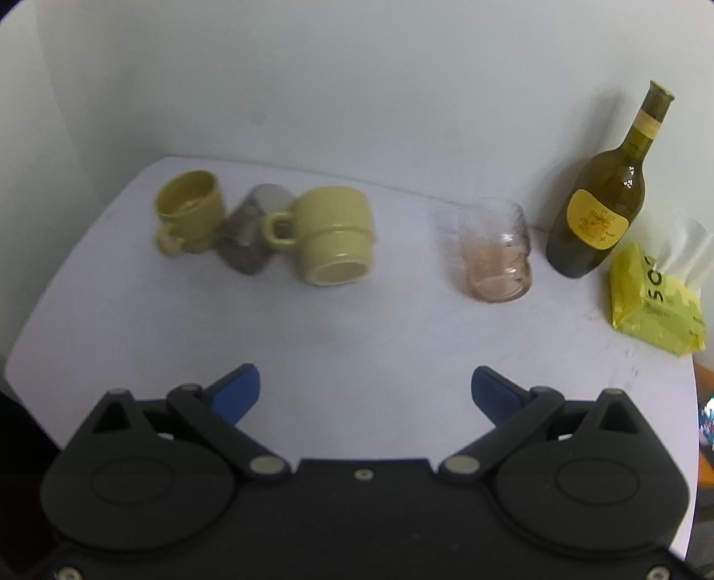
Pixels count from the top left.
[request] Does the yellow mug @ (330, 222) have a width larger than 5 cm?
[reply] Yes
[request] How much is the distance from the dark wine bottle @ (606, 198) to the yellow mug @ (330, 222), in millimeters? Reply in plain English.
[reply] The 3D distance between the dark wine bottle @ (606, 198) and the yellow mug @ (330, 222) comes to 287 mm.
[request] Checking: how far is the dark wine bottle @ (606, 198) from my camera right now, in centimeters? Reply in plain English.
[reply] The camera is separated from the dark wine bottle @ (606, 198) by 26.7 cm.
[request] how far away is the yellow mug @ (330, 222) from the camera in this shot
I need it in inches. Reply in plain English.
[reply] The yellow mug @ (330, 222) is at a depth of 11.2 in.
